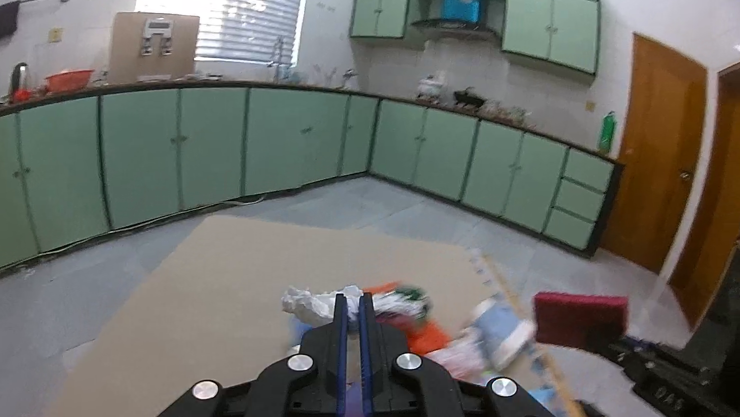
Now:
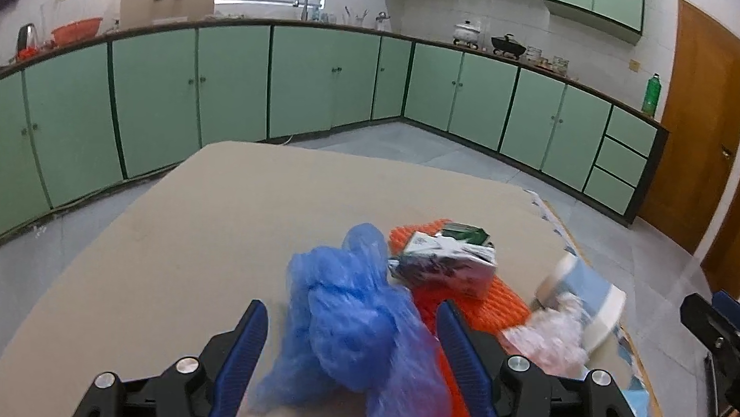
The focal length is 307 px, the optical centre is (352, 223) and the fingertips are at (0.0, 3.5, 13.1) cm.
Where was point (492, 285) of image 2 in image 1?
[426, 325]
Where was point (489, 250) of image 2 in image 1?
[418, 307]
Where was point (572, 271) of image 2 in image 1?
[488, 310]
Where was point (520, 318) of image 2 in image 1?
[442, 344]
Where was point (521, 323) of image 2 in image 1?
[442, 347]
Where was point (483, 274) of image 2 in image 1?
[411, 319]
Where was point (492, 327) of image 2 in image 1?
[424, 351]
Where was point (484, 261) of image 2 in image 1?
[412, 314]
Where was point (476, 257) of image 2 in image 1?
[407, 309]
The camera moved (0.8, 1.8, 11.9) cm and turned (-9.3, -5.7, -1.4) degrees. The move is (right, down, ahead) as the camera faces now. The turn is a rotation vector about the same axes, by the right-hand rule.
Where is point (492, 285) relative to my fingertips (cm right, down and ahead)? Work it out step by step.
Same point in image 1: (426, 325)
Lens distortion: too large to triangulate
Depth ≈ 21.5 cm
Right of the camera ≈ 10.8 cm
Down from the camera ≈ 4.8 cm
Offset = (right, down, depth) - fingertips = (10.8, 4.8, 21.5) - (0.0, 3.5, 13.1) = (10.8, 1.3, 8.4) cm
Would the fingertips close on that exact spot? no
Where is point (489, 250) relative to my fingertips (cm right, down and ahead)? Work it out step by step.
Same point in image 1: (418, 307)
Lens distortion: too large to triangulate
Depth ≈ 16.5 cm
Right of the camera ≈ 7.9 cm
Down from the camera ≈ 1.6 cm
Offset = (right, down, depth) - fingertips = (7.9, 1.6, 16.5) - (0.0, 3.5, 13.1) = (7.9, -1.9, 3.4) cm
Would the fingertips close on that exact spot? no
